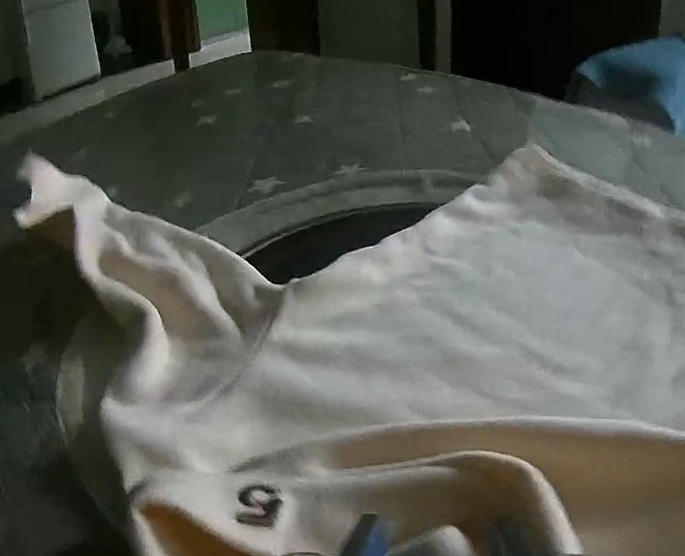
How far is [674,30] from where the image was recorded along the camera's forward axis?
1754 millimetres

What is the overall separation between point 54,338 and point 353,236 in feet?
0.58

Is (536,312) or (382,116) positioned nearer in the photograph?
(536,312)

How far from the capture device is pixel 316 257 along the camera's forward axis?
360mm

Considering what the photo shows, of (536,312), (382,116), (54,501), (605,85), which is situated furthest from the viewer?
(605,85)

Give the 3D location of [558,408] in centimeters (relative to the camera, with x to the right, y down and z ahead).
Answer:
(8.3, 5.0, 23.7)

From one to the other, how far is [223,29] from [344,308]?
457.6cm

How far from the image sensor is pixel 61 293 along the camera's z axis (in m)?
0.36

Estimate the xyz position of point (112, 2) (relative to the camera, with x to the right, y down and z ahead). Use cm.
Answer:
(-177.0, -211.5, 439.4)

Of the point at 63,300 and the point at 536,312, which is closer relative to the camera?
the point at 536,312

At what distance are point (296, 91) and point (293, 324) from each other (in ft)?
1.38

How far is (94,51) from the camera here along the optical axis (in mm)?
4083

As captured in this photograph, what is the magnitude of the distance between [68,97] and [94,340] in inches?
162.22

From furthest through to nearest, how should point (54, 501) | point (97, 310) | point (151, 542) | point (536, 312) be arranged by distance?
point (97, 310) > point (536, 312) > point (54, 501) > point (151, 542)

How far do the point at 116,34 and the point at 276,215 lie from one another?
476.8cm

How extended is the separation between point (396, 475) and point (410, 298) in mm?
133

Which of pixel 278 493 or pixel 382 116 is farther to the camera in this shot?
pixel 382 116

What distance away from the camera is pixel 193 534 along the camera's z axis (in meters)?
0.17

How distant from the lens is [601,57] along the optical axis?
1.23 metres

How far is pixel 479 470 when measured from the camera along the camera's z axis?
0.583ft

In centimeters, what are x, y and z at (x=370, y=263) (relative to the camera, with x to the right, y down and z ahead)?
(1.4, -0.7, 32.2)

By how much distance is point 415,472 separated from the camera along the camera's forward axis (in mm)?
187

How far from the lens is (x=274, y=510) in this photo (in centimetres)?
18.5
